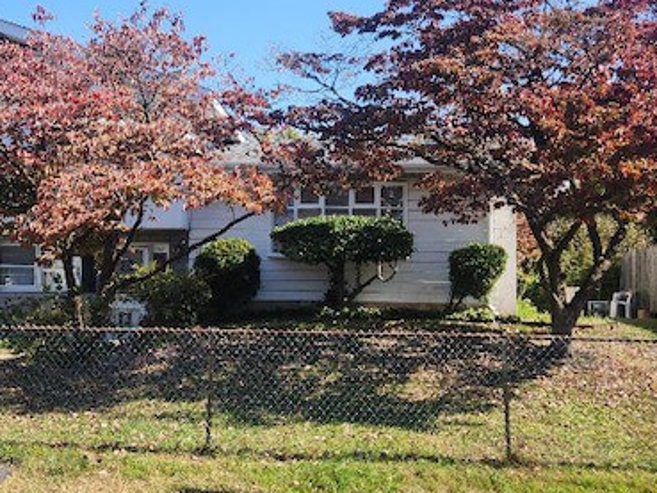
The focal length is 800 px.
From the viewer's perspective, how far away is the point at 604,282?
24704 millimetres

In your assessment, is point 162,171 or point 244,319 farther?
point 244,319

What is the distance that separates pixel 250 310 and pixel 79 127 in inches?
295

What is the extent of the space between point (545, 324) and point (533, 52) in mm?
6386

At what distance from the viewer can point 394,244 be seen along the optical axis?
15654mm

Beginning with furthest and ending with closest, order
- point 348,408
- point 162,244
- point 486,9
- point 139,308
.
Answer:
point 162,244 > point 139,308 > point 486,9 > point 348,408

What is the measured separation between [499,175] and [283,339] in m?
4.03

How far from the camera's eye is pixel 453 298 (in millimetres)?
16442

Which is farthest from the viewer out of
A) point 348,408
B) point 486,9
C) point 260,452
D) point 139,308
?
point 139,308

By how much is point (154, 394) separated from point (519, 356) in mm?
5152

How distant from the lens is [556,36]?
35.1 ft

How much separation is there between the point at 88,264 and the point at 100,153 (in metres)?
7.72

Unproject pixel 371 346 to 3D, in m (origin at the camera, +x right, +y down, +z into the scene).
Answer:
(0.65, 1.53, 12.48)

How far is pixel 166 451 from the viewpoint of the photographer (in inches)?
292

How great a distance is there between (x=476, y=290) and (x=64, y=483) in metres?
10.7

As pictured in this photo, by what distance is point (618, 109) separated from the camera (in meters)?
9.73

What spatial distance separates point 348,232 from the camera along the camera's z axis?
611 inches

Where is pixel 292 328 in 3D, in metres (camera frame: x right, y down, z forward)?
(-0.64, 1.46, 14.32)

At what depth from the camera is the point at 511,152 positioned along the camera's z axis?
11.0 metres

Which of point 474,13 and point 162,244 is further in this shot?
point 162,244

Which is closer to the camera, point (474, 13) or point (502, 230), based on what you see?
point (474, 13)

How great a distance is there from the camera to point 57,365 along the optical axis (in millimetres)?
11199

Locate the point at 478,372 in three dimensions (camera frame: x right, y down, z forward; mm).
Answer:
(1992, 1692, 11011)
